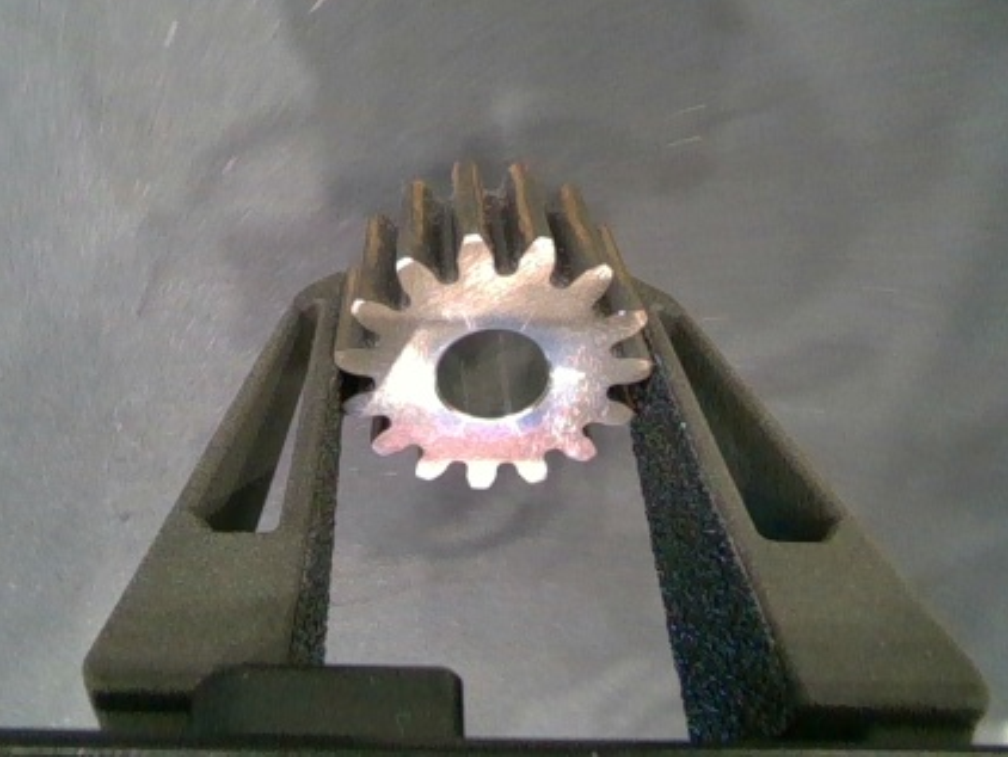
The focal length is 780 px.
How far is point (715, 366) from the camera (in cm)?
10.0
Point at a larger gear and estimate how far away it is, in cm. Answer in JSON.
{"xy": [502, 302], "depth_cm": 10.1}
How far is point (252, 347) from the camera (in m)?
0.153
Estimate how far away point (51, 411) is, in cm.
15.8
